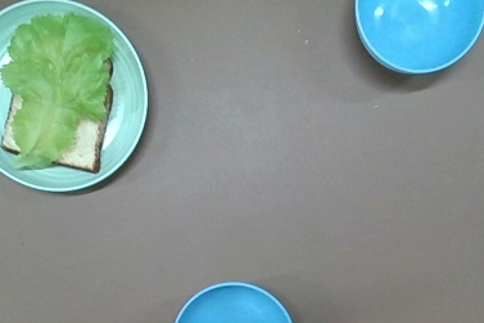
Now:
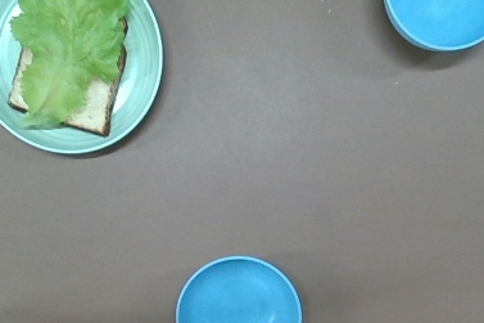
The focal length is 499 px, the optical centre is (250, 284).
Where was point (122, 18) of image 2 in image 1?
[107, 60]
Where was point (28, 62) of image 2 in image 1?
[19, 106]
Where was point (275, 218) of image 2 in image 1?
[265, 242]
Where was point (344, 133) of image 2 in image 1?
[328, 157]
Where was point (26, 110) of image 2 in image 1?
[18, 151]
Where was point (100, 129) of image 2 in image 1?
[91, 166]
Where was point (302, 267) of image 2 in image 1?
[294, 289]
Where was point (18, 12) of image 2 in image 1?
[8, 60]
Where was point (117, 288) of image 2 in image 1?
[114, 320]
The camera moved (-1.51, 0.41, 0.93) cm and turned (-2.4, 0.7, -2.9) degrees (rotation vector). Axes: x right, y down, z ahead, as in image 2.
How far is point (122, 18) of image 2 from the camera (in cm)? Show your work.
In image 1: (107, 60)
Lens distortion: small
Without the rotation = (107, 60) rotated by (2.4, -0.7, 2.9) degrees = (110, 26)
Shift in x = 110 - 122 = -12 px
Pixels from centre = 110 - 250 = -140 px
Depth = (focal length · move right - pixels from centre · move ahead) / shift = (499 · (-1.51) - (-140) · 0.93) / (-12) = (-753.49 - (-130.2)) / (-12) = -623.29 / (-12) = 51.9 cm
